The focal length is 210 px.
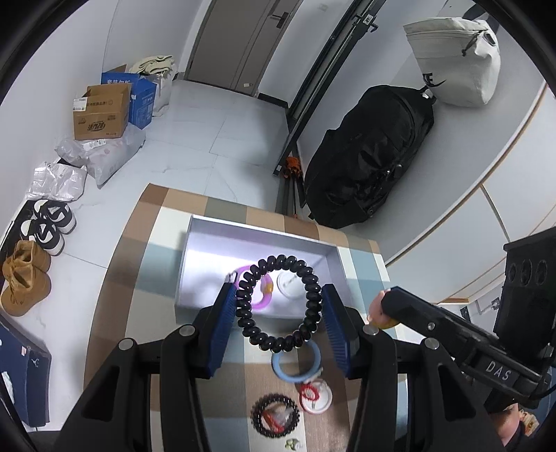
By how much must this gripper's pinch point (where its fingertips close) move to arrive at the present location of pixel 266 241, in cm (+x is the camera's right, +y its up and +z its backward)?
(-1.2, 2.9, -11.7)

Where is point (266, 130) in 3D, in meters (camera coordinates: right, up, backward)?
(-0.088, 0.830, -1.518)

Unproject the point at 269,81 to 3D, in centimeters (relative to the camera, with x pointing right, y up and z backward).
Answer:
(-8.4, 165.2, -184.4)

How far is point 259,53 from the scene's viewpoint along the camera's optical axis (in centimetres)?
157.0

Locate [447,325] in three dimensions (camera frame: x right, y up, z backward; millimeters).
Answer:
(102, -53, -90)

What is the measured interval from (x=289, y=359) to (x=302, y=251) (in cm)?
13.3

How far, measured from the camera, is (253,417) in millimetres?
154

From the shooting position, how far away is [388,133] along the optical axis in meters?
0.383

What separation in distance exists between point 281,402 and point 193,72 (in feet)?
8.534

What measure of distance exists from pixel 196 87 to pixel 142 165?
4.660 ft

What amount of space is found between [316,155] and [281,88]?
184.7cm

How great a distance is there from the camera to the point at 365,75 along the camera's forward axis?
70.8cm

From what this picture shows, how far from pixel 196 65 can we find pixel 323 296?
99.59 inches

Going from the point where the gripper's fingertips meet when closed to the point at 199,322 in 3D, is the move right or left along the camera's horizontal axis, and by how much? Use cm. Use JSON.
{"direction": "left", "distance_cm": 3.3}

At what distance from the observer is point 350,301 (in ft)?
0.710

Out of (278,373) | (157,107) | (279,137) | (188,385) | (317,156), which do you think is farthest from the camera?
(279,137)

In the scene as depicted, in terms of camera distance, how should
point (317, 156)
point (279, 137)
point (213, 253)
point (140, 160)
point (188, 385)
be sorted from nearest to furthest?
1. point (188, 385)
2. point (213, 253)
3. point (317, 156)
4. point (140, 160)
5. point (279, 137)

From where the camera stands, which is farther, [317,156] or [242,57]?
[242,57]

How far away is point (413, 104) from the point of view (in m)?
0.352

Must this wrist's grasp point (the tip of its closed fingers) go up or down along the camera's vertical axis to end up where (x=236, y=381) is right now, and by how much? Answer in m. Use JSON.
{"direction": "down", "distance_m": 0.110}

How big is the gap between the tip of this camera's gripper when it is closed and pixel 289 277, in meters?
0.152

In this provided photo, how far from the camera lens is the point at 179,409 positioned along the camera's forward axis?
1.52 inches

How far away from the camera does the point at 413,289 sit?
2.272 feet

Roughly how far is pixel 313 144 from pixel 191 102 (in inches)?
43.43

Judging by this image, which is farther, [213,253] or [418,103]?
[418,103]

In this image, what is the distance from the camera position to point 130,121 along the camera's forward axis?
80.8cm

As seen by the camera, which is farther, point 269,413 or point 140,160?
point 140,160
